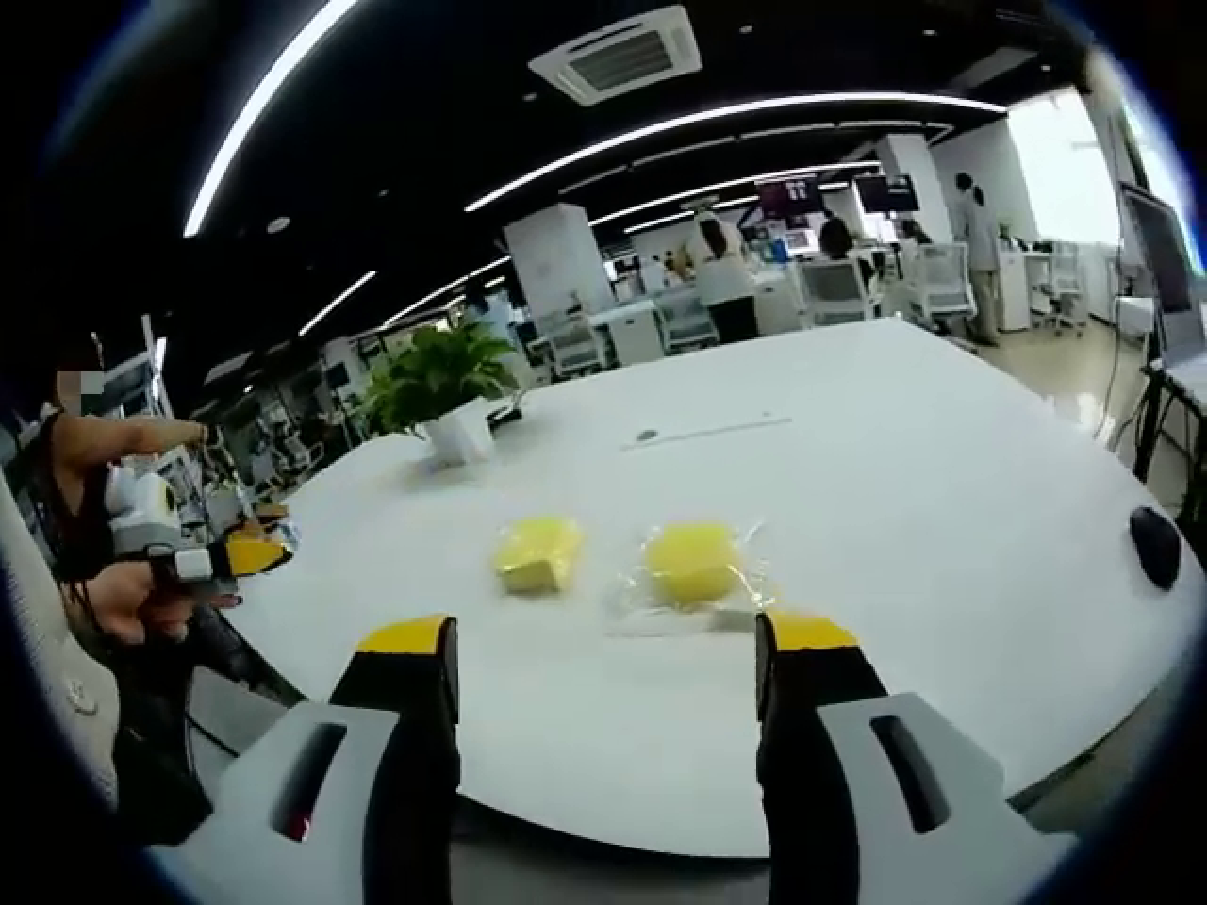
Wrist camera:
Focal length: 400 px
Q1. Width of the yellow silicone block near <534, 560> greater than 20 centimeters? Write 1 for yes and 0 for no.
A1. 0

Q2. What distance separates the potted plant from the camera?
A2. 79.8 centimeters

